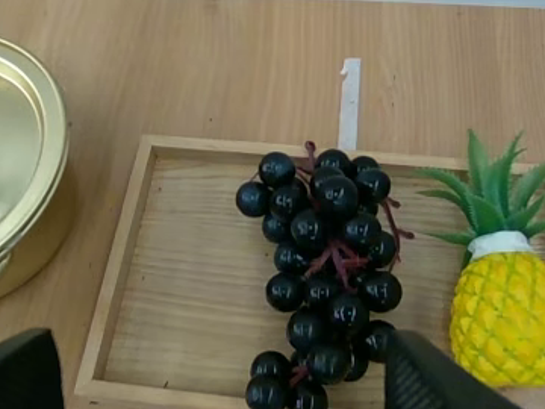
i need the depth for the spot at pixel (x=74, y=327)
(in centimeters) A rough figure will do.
35 cm.
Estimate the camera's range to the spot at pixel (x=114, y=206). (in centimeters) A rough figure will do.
38 cm.
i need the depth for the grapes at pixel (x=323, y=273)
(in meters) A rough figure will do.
0.31 m.
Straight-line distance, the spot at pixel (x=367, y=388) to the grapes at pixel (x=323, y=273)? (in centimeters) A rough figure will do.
7 cm.
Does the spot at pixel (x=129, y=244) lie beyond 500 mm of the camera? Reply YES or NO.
NO.
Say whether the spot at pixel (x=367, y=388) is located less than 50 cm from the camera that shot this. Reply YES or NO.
YES.
